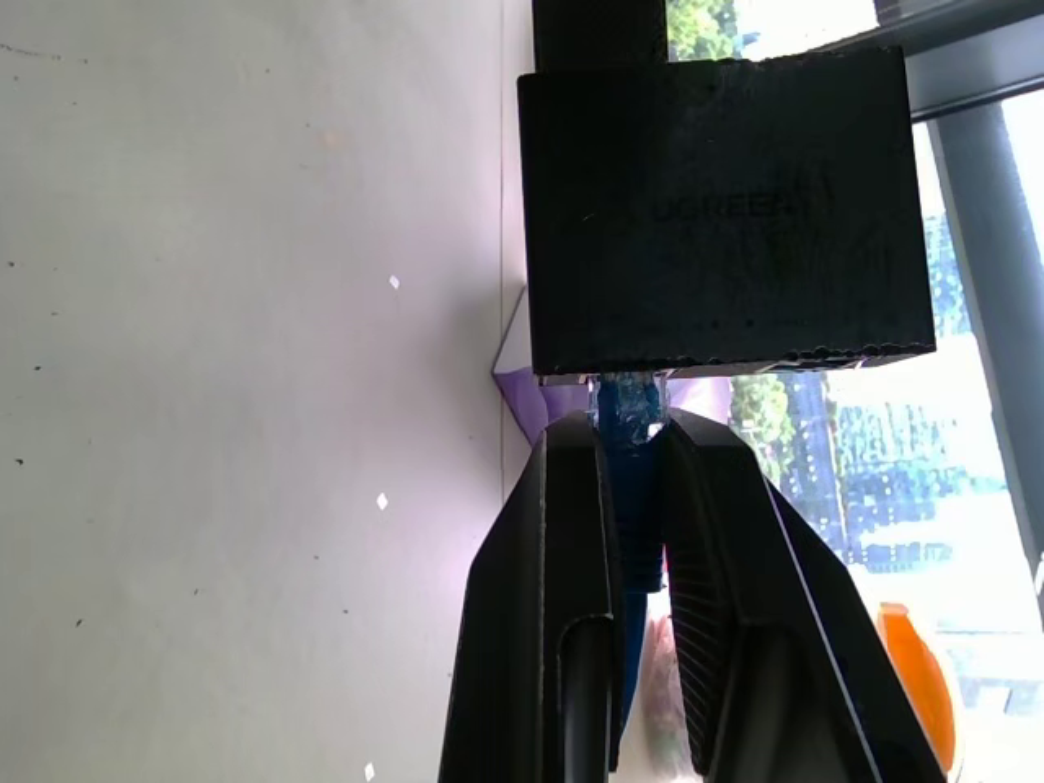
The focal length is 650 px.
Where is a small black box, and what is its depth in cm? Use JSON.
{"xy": [723, 211], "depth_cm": 7.9}
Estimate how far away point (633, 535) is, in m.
0.09
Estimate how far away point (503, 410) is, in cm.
31.9
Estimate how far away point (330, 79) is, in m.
0.25
